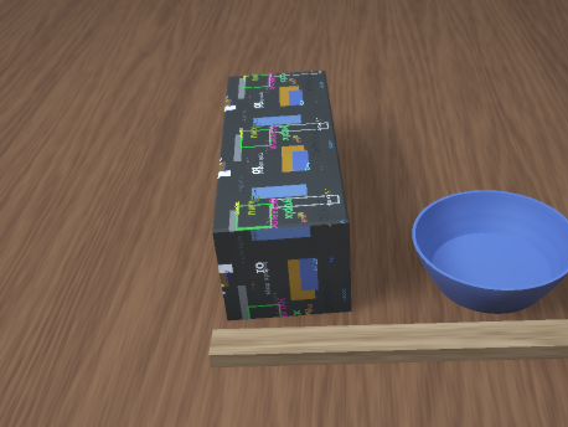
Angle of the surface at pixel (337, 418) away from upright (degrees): 90°
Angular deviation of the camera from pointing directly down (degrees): 55°
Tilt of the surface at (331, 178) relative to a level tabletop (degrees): 0°
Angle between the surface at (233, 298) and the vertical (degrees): 0°
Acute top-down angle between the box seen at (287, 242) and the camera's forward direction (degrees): 2°
